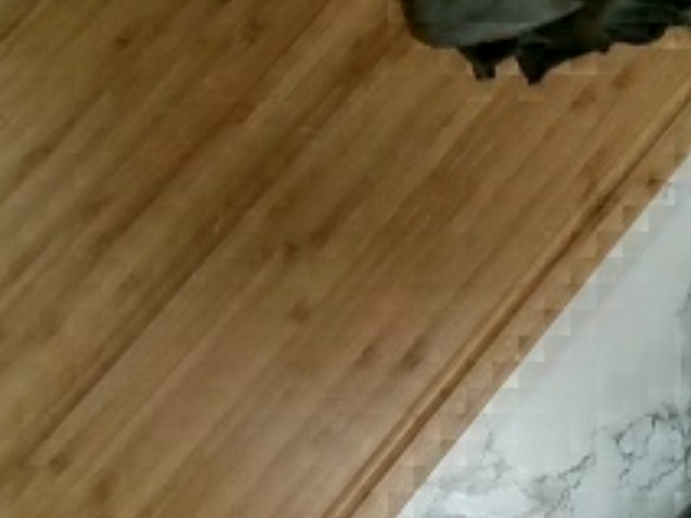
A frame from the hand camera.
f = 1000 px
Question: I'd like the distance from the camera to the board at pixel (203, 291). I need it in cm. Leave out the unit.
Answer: 44.4

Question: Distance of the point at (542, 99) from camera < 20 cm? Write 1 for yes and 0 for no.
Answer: 0

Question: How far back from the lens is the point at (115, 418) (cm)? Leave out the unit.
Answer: 43.6

